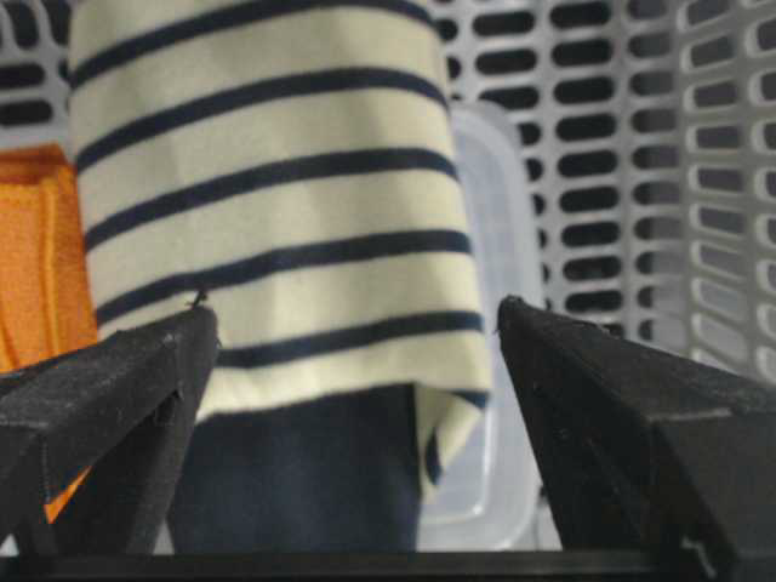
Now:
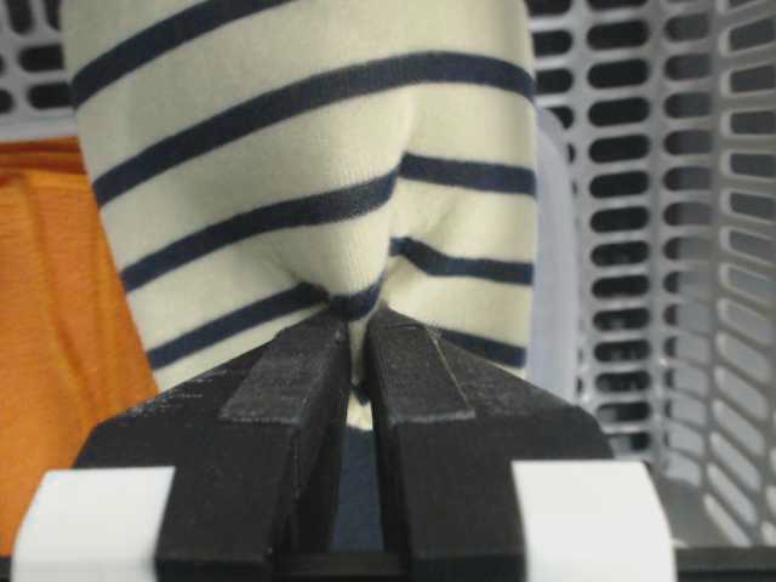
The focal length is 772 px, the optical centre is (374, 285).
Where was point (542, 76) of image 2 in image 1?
[508, 94]
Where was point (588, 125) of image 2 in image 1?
[556, 140]
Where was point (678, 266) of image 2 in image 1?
[648, 280]
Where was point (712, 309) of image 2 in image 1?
[682, 323]
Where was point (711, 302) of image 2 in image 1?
[681, 316]
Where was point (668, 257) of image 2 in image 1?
[639, 272]
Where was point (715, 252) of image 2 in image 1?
[684, 266]
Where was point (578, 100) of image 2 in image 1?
[545, 116]
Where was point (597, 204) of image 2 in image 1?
[565, 219]
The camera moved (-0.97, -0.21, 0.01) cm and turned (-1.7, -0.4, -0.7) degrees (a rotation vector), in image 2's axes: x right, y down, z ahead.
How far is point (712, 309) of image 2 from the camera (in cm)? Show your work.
Same point in image 1: (682, 323)
Lens distortion: small
With the camera's turn undone = (682, 323) rotated by (1.7, 0.4, 0.7) degrees = (688, 304)
Shift in x = 688 - 712 = -24 px
Pixels from centre = 688 - 374 = 314 px
Depth = (focal length * move right - pixels from centre * move ahead) / shift = (772 * (-0.97) - 314 * 0.01) / (-24) = (-748.84 - 3.14) / (-24) = -751.98 / (-24) = 31.3 cm
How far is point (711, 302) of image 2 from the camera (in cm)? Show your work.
Same point in image 1: (681, 316)
Lens distortion: small
With the camera's turn undone = (681, 316) rotated by (1.7, 0.4, 0.7) degrees = (687, 297)
Shift in x = 687 - 711 = -24 px
Pixels from centre = 687 - 374 = 313 px
Depth = (focal length * move right - pixels from centre * move ahead) / shift = (772 * (-0.97) - 313 * 0.01) / (-24) = (-748.84 - 3.13) / (-24) = -751.97 / (-24) = 31.3 cm
